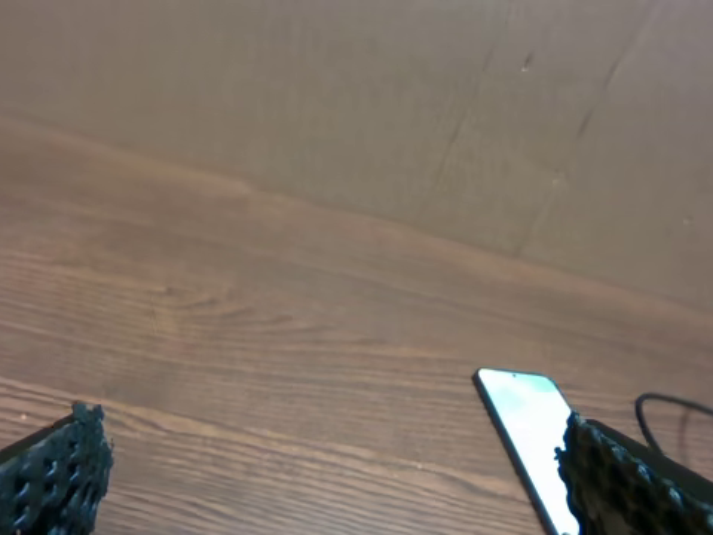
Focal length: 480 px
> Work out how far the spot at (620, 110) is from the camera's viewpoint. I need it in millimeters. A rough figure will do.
585 millimeters.
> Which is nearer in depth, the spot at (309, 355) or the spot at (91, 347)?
The spot at (91, 347).
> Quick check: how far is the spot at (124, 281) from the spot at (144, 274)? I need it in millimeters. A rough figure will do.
19 millimeters.
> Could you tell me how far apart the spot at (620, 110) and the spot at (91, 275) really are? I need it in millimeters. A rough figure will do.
598 millimeters.
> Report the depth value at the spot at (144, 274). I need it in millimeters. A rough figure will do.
389 millimeters.
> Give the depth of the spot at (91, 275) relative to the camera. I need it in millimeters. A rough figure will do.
367 millimeters.
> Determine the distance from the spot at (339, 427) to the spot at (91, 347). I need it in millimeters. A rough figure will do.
171 millimeters.
